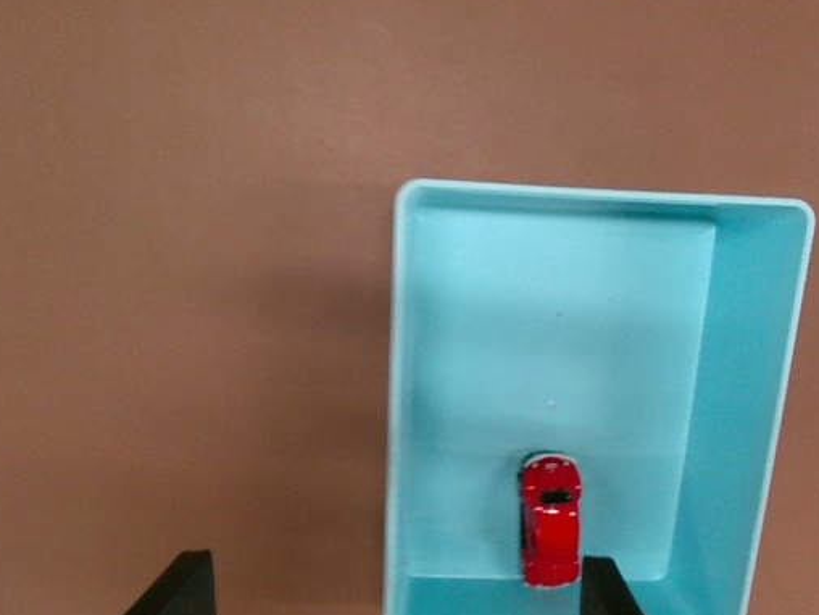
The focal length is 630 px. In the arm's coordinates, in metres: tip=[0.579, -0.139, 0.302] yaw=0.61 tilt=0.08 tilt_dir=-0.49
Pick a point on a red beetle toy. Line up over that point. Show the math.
Red beetle toy: pixel (548, 478)
Where the gripper would land: (409, 348)
Offset right in the picture ≈ 0.101 m
Offset up in the picture ≈ -0.095 m
Picture right, in the arm's axes = (cos(yaw), sin(yaw)) = (cos(0.61), sin(0.61)) = (0.820, 0.573)
Picture up, in the arm's axes = (-sin(yaw), cos(yaw)) = (-0.573, 0.820)
Move = offset right * picture right + offset up * picture up = 0.101 * (0.820, 0.573) + (-0.095) * (-0.573, 0.820) = (0.137, -0.020) m
Target = tip + move = (0.579, -0.139) + (0.137, -0.020) = (0.716, -0.159) m
Length of the move = sqrt(0.137^2 + (-0.020)^2) = 0.138 m
Lined up already (within 0.02 m)? 0.138 >= 0.02, so no
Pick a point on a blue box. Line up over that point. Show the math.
Blue box: pixel (610, 330)
Where the gripper would land: (409, 348)
Offset right in the picture ≈ 0.150 m
Offset up in the picture ≈ 0.011 m
Picture right, in the arm's axes = (cos(yaw), sin(yaw)) = (cos(0.61), sin(0.61)) = (0.820, 0.573)
Picture up, in the arm's axes = (-sin(yaw), cos(yaw)) = (-0.573, 0.820)
Move = offset right * picture right + offset up * picture up = 0.150 * (0.820, 0.573) + 0.011 * (-0.573, 0.820) = (0.117, 0.095) m
Target = tip + move = (0.579, -0.139) + (0.117, 0.095) = (0.696, -0.044) m
Length of the move = sqrt(0.117^2 + 0.095^2) = 0.151 m
Lined up already (within 0.02 m)? 0.151 >= 0.02, so no
